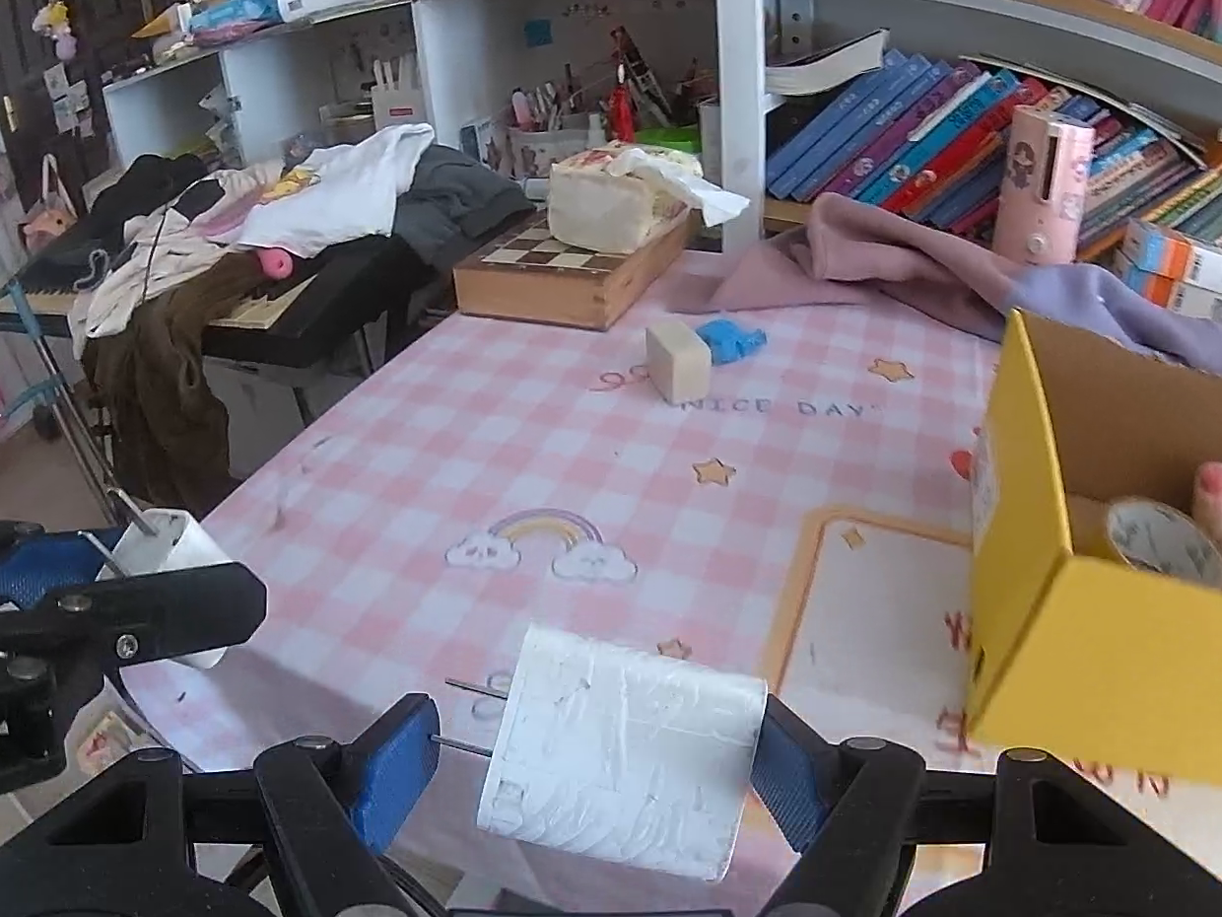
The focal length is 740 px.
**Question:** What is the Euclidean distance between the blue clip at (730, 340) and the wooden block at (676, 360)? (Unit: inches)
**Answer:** ~3.2 in

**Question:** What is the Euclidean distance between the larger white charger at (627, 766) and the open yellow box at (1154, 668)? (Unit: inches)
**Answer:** ~9.7 in

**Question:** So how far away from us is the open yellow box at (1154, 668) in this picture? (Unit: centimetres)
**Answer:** ~22.9 cm

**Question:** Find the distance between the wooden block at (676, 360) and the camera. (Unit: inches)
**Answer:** ~19.4 in

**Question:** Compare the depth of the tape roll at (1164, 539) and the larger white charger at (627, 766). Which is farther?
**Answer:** the tape roll

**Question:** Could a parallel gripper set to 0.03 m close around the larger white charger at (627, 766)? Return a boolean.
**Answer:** false

